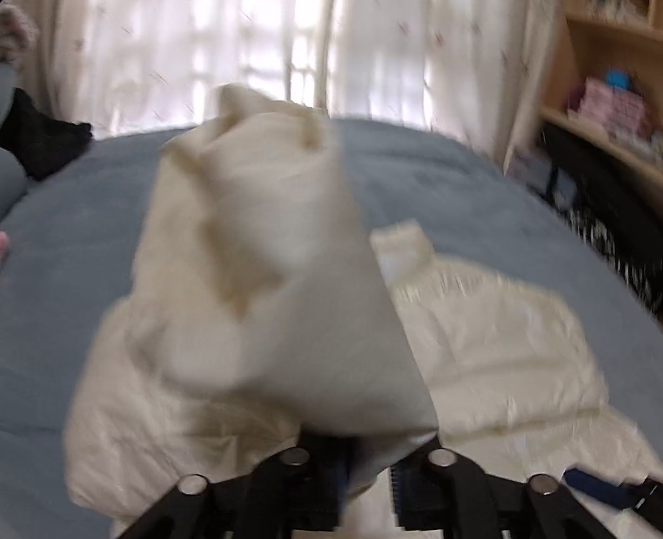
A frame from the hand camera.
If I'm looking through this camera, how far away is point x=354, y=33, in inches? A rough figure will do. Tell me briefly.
Point x=354, y=33 sits 37 in from the camera.
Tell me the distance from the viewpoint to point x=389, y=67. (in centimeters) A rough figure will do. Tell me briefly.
From the viewpoint of this photo, point x=389, y=67 is 103 cm away.
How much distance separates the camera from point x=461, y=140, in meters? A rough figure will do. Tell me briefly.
From where the picture was taken, point x=461, y=140 is about 1.19 m away.
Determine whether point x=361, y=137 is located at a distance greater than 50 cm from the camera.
yes
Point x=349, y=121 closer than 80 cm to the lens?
no
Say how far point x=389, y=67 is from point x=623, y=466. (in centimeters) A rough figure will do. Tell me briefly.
The vector from point x=389, y=67 to point x=623, y=466 has a length of 125 cm.
